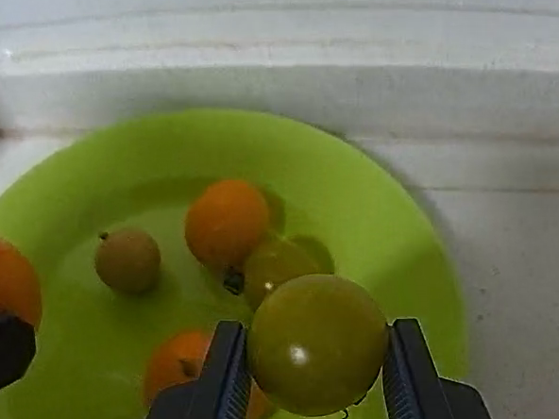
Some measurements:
Width-wise, the green tomato at column 316, row 358 comes in at 28 millimetres.
